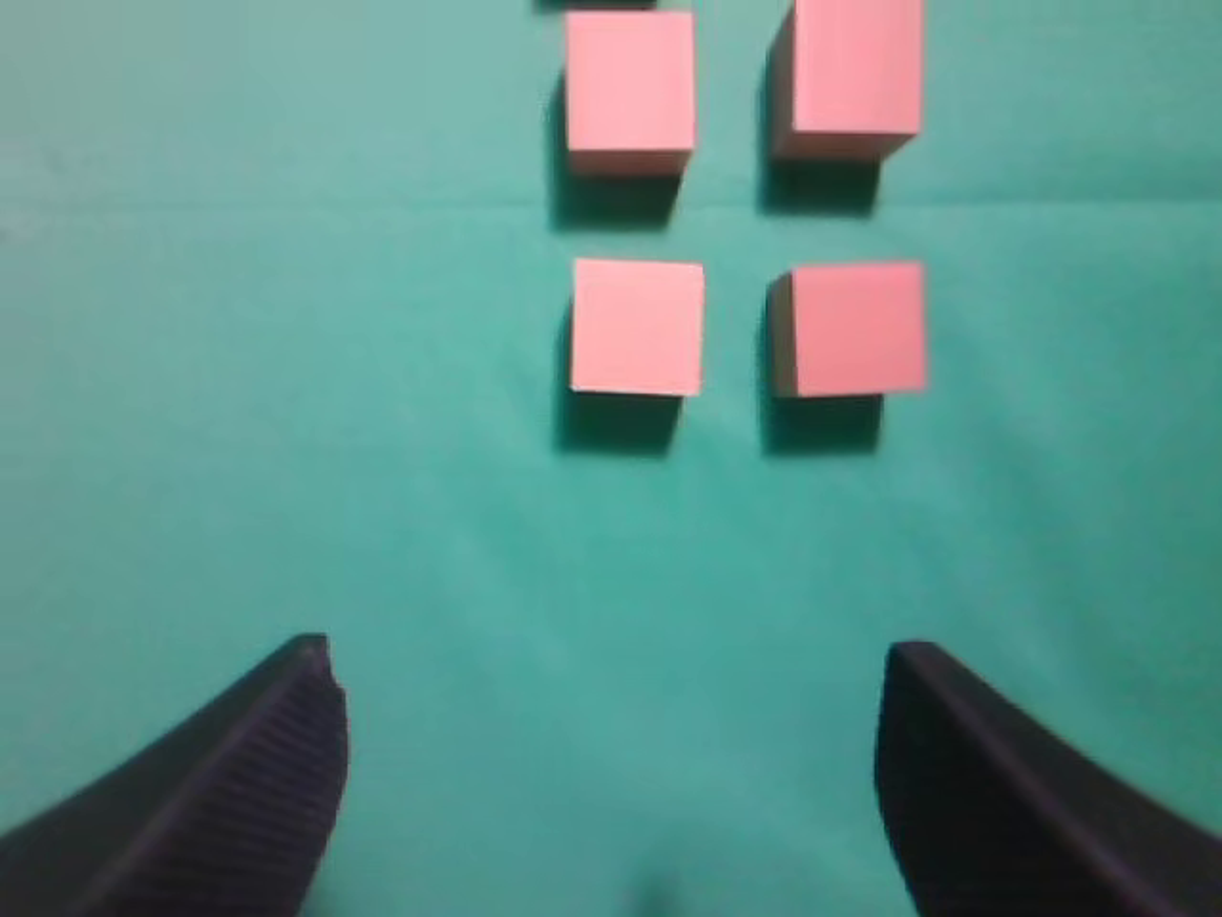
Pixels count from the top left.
[request] I'm about to grab the cubes. How wide is it?
a) 1.4 centimetres b) 3.0 centimetres
[reply] b)
